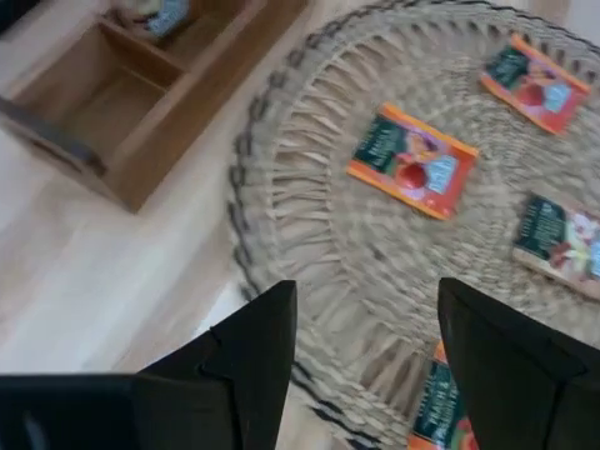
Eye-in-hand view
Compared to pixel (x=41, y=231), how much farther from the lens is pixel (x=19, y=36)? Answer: 4.3 centimeters.
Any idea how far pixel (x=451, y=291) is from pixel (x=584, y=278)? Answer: 22.4 centimeters.
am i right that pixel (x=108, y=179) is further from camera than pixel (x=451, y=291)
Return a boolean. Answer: True
